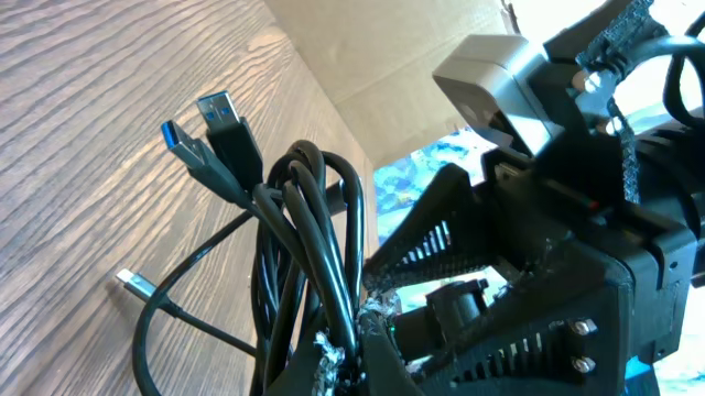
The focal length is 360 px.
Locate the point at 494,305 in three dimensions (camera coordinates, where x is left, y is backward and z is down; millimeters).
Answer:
(-49, -123, 37)

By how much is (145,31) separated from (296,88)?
0.349 meters

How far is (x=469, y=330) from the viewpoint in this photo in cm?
12.2

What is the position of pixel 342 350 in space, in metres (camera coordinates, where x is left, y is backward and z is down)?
(0.002, -0.072, 0.031)

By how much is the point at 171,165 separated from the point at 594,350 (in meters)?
0.310

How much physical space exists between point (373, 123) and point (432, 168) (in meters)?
0.211

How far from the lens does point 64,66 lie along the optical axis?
25.2cm

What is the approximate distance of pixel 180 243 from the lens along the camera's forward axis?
0.276 meters

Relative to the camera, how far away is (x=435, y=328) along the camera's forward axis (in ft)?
1.437

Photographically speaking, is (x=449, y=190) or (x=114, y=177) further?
(x=114, y=177)

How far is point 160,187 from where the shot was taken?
0.282 meters

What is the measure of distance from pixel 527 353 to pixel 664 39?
4.52 inches

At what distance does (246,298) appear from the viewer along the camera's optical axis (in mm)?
315

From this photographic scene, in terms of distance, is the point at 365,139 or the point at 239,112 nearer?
the point at 239,112

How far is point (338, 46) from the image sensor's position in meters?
0.791

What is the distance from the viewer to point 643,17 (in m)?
0.112

